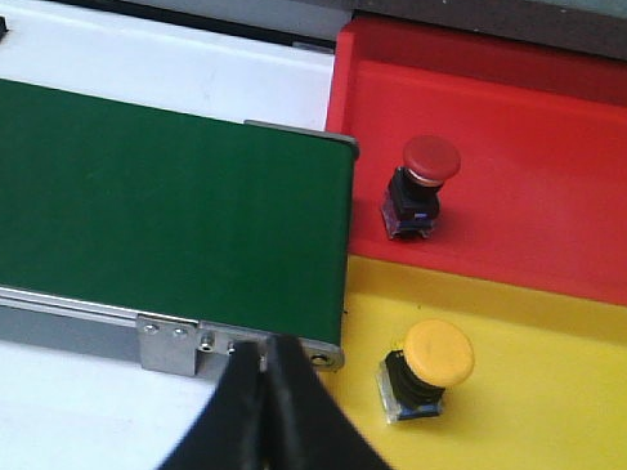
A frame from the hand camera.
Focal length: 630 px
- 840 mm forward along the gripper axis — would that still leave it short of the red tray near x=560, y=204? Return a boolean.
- false
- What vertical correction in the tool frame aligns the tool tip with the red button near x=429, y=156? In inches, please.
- 1.5 in down
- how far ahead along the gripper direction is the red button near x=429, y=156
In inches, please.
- 11.8 in
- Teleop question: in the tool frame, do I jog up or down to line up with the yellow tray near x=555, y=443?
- down
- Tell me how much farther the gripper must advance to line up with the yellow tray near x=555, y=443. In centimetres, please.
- 21.7 cm
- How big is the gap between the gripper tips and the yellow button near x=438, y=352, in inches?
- 9.4 in
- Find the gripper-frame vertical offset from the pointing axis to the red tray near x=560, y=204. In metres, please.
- 0.096 m down
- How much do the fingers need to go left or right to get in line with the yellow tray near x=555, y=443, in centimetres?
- 17.2 cm right
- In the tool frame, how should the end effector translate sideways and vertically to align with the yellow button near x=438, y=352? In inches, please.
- 3.4 in right / 4.5 in down
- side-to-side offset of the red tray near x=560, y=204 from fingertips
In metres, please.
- 0.227 m right
